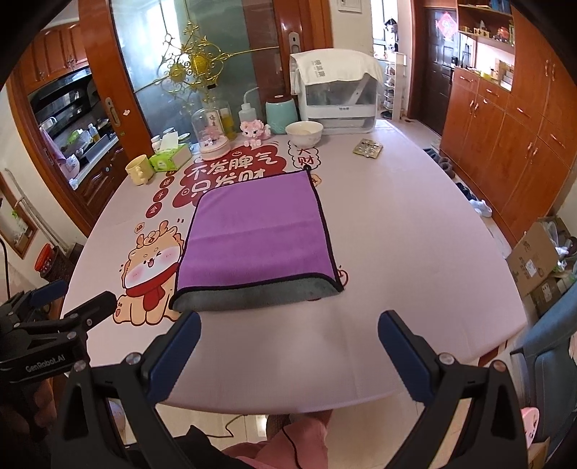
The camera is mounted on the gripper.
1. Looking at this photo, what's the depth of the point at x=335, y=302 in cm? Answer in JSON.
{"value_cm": 33.0}
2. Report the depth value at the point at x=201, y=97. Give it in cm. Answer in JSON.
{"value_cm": 66.5}
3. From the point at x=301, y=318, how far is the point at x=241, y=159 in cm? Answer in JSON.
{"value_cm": 51.6}
